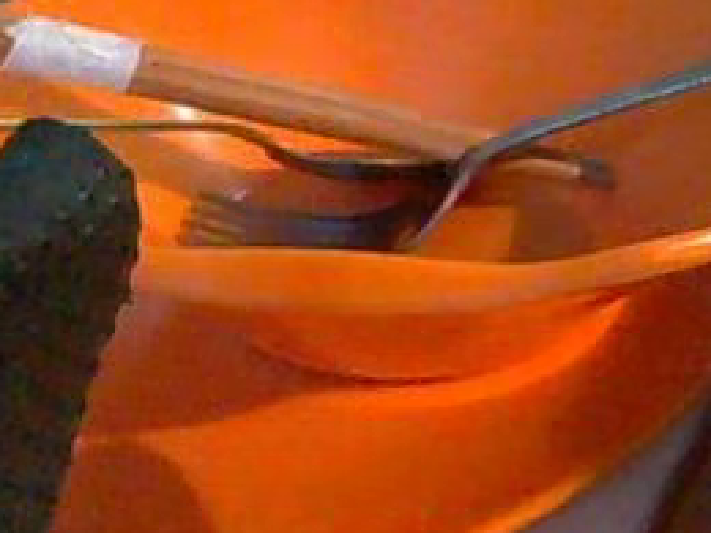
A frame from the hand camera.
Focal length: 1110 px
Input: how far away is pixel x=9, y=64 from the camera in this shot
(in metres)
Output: It's roughly 0.210 metres from the lens.
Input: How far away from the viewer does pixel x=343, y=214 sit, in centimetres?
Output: I'd estimate 24.3 centimetres.
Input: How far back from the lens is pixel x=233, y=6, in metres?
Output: Roughly 0.280 metres.
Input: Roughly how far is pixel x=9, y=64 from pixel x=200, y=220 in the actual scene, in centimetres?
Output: About 5.2 centimetres.
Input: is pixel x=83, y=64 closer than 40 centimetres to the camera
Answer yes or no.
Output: yes
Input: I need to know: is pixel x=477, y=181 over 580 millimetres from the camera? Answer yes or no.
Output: no
